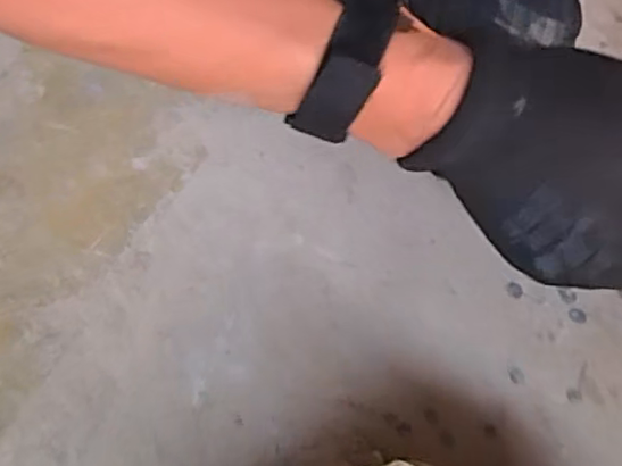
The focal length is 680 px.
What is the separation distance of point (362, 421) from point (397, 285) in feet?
0.252

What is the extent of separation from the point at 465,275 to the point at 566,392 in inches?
2.99

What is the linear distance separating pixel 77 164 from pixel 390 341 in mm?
215

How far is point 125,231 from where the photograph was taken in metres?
0.403

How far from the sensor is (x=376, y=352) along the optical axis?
398 mm

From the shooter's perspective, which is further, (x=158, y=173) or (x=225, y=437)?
(x=158, y=173)

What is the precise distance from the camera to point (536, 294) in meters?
0.421

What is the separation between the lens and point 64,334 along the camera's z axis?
14.89 inches

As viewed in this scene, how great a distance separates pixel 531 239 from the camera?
27.4cm

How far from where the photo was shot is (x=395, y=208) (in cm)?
42.8

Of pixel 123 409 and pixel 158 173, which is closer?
pixel 123 409

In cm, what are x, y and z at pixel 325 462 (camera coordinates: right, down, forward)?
(0.3, 11.3, 37.5)

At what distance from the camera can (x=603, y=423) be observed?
402 mm

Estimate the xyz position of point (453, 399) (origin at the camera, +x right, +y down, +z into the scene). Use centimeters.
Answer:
(7.0, 8.4, 39.6)

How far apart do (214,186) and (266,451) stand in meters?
0.152

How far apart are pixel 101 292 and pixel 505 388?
0.227 meters

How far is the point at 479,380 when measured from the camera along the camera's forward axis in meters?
0.401

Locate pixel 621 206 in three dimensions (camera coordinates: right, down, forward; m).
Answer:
(0.099, -0.011, 0.245)

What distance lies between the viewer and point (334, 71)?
24.7 centimetres

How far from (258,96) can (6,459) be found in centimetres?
23.7
